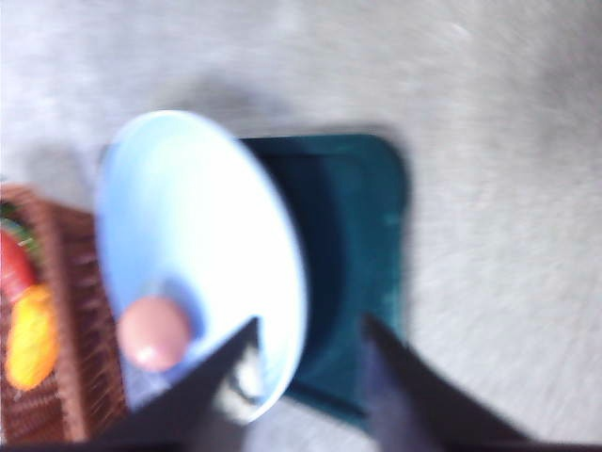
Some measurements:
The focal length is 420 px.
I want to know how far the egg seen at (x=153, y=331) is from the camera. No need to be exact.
0.28 m
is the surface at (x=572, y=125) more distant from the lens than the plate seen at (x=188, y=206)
No
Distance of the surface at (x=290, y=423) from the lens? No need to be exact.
0.28 m
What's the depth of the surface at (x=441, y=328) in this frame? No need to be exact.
0.20 m
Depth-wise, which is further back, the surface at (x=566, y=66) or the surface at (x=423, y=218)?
The surface at (x=423, y=218)
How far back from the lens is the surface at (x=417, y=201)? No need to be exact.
0.20 m
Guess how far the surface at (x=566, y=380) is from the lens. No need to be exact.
0.17 m
